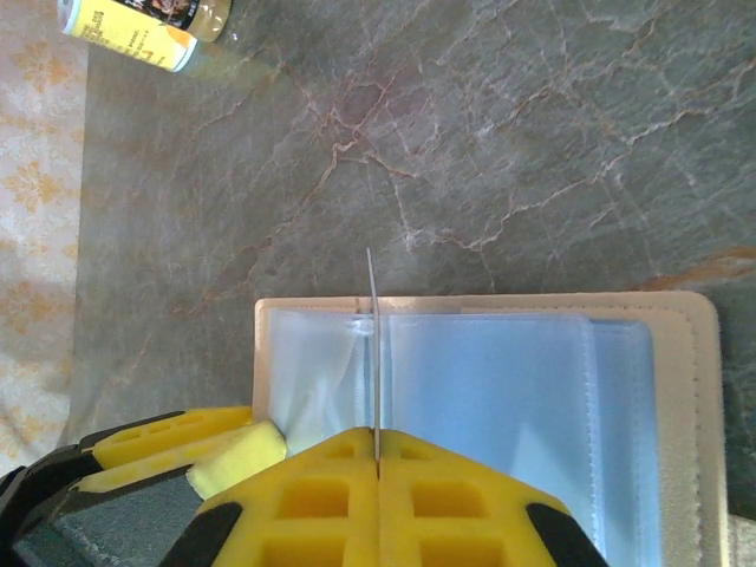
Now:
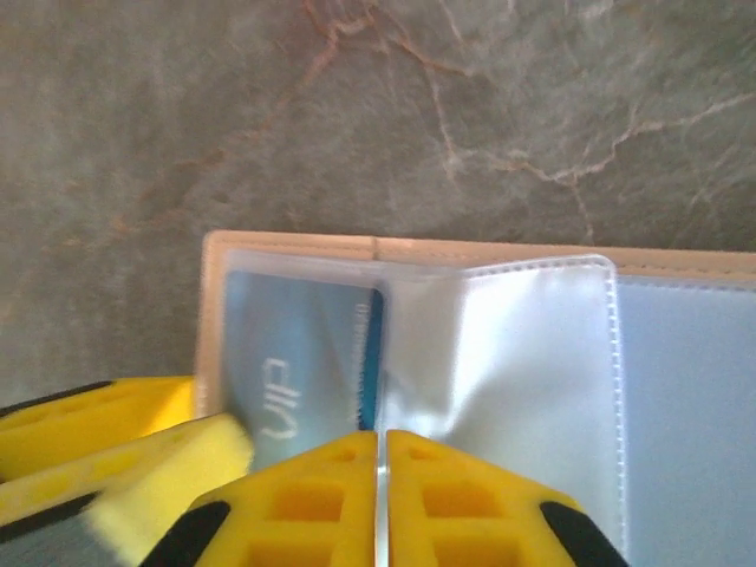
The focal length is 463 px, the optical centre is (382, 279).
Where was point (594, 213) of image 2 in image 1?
[494, 270]
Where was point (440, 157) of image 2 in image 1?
[401, 236]
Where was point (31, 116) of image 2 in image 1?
[151, 217]
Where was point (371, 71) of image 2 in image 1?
[358, 177]
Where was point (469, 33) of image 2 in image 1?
[413, 148]
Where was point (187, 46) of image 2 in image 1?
[247, 163]
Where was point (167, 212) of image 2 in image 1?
[237, 283]
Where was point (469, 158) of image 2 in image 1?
[418, 235]
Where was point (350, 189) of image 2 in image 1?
[349, 261]
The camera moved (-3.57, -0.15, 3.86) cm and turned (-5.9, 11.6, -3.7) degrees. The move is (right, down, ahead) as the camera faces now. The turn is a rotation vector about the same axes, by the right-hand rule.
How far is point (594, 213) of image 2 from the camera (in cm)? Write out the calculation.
In image 1: (494, 270)
Lens distortion: small
Corrected for the turn = (494, 270) rotated by (5.9, -11.6, 3.7) degrees = (400, 227)
Shift in x = 400 - 594 = -194 px
Pixels from centre = 400 - 382 = 18 px
Depth = (focal length × move right - pixels from centre × move ahead) / shift = (463 × (-3.57) - 18 × 3.86) / (-194) = (-1652.91 - 69.48) / (-194) = -1722.39 / (-194) = 8.9 cm
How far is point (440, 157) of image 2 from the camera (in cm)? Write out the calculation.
In image 1: (401, 236)
Lens distortion: small
Corrected for the turn = (401, 236) rotated by (5.9, -11.6, 3.7) degrees = (311, 185)
Shift in x = 311 - 440 = -129 px
Pixels from centre = 311 - 382 = -71 px
Depth = (focal length × move right - pixels from centre × move ahead) / shift = (463 × (-3.57) - (-71) × 3.86) / (-129) = (-1652.91 - (-274.06)) / (-129) = -1378.85 / (-129) = 10.7 cm
